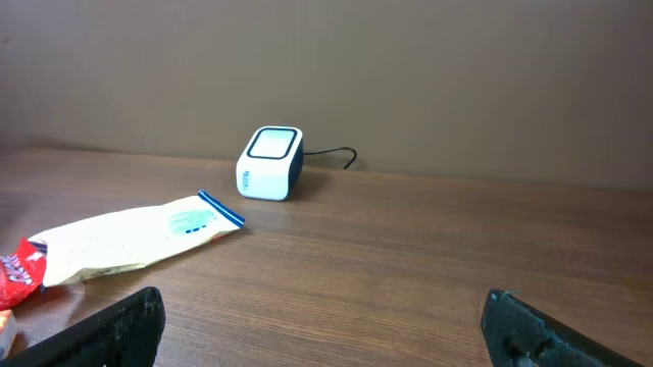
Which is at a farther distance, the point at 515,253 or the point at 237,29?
the point at 237,29

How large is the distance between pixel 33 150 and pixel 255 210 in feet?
2.201

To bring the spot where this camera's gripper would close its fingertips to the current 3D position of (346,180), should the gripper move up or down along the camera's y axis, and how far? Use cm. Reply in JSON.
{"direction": "up", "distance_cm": 3.7}

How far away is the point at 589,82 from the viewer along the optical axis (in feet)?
1.612

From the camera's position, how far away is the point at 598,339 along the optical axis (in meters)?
0.288

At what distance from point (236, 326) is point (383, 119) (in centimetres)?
41.8

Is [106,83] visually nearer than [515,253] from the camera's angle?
No

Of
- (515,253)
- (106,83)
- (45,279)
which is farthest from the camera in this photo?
(106,83)

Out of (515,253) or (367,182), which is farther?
(367,182)

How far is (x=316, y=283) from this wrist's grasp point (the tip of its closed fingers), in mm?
276

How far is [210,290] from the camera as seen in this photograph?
0.354 metres

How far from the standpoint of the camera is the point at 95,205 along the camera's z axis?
532 mm

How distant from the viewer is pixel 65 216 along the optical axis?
1.643 ft

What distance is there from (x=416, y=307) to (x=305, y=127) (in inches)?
15.83

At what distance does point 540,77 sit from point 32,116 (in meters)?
1.067

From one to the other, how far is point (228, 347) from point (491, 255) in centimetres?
30.9

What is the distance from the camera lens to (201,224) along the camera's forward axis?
1.410 ft

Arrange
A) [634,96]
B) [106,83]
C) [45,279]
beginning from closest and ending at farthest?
[45,279], [634,96], [106,83]

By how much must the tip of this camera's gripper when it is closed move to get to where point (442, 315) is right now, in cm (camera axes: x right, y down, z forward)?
(11.4, 9.3, 22.1)

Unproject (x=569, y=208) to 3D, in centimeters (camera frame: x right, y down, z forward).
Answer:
(36.5, 3.9, 48.6)

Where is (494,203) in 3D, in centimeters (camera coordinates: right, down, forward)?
(26.3, 3.3, 50.7)

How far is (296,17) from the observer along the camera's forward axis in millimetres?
551

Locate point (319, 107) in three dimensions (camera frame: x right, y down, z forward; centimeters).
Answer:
(-0.7, -13.7, 60.8)

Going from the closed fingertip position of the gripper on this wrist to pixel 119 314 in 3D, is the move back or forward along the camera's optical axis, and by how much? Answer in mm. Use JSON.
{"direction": "back", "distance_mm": 20}

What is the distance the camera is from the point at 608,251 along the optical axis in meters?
0.397

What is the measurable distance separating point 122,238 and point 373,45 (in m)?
0.458

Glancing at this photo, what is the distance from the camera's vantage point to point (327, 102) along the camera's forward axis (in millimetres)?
601
